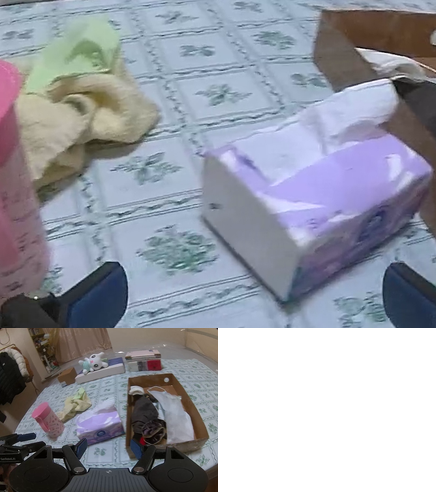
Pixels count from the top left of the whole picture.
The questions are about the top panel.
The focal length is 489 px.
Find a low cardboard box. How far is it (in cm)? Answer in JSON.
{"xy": [348, 51], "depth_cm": 46.9}
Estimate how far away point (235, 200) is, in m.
0.304
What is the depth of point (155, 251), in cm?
32.4
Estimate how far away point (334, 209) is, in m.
0.286
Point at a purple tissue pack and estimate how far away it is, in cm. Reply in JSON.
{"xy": [315, 209], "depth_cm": 28.2}
